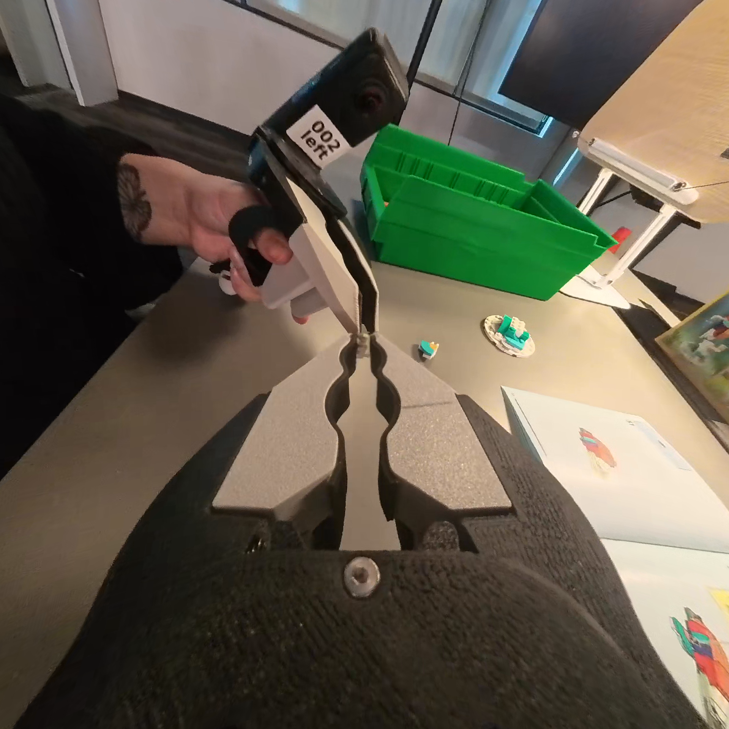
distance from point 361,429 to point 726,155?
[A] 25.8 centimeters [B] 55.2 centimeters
B
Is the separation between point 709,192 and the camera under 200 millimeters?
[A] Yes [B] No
B
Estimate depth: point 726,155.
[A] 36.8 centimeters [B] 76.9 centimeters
A
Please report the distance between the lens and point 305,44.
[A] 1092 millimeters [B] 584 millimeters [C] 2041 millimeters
C
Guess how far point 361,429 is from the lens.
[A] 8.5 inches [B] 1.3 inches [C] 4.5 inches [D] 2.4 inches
A
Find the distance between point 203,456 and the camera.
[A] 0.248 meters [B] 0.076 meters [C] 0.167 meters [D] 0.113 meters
B
